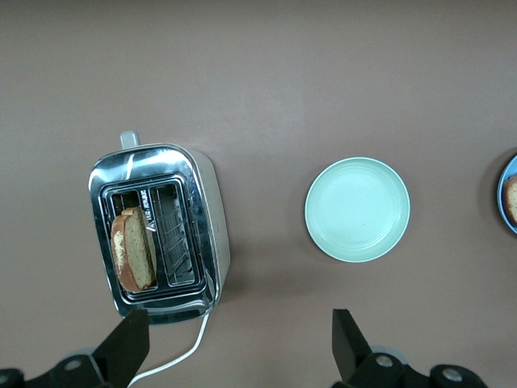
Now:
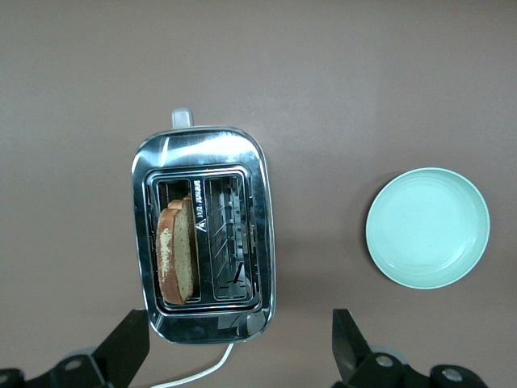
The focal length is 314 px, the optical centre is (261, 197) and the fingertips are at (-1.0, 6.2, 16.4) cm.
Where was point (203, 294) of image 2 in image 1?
[159, 283]
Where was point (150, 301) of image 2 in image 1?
[116, 293]
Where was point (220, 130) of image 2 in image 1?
[156, 147]
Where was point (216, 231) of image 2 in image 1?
[169, 230]
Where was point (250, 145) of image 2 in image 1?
[183, 156]
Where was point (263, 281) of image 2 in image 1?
[207, 266]
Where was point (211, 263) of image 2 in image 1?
[163, 256]
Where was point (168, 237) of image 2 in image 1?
[120, 237]
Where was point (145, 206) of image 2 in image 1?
[102, 216]
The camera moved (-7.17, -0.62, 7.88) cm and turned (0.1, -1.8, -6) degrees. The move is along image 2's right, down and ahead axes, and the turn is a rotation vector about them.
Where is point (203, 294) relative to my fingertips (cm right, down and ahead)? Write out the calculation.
Same point in image 1: (159, 283)
Lens distortion: small
With the camera's turn undone = (159, 283) rotated by (-0.1, 1.8, 6) degrees = (161, 272)
Disparity in x = 161 - 203 = -42 px
Pixels from centre = 161 - 261 = -100 px
Depth = (focal length · move right - pixels from centre · move ahead) / disparity = (314 · (-7.17) - (-100) · 7.88) / (-42) = (-2251.38 - (-788)) / (-42) = -1463.38 / (-42) = 34.8 cm
Right of the camera = (x - centre x) · depth / focal length = (203 - 261) · 34.8 / 314 = -6.4 cm
Down from the camera = (y - centre y) · depth / focal length = (294 - 197) · 34.8 / 314 = 10.8 cm
Offset = (right, down, depth) - fingertips = (-6.4, 10.8, 34.8) - (-1.0, 6.2, 16.4) = (-5.4, 4.6, 18.4) cm
Between the fingers? no
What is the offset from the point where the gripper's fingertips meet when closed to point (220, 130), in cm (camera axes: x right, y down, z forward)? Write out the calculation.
Same point in image 1: (156, 147)
Lens distortion: small
With the camera's turn undone = (156, 147) rotated by (-0.1, 1.8, 6) degrees = (173, 138)
Disparity in x = 173 - 220 = -47 px
Pixels from centre = 173 - 261 = -88 px
Depth = (focal length · move right - pixels from centre · move ahead) / disparity = (314 · (-7.17) - (-88) · 7.88) / (-47) = (-2251.38 - (-693.44)) / (-47) = -1557.94 / (-47) = 33.1 cm
Right of the camera = (x - centre x) · depth / focal length = (220 - 261) · 33.1 / 314 = -4.3 cm
Down from the camera = (y - centre y) · depth / focal length = (130 - 197) · 33.1 / 314 = -7.1 cm
Offset = (right, down, depth) - fingertips = (-4.3, -7.1, 33.1) - (-1.0, 6.2, 16.4) = (-3.3, -13.3, 16.7) cm
Between the fingers? no
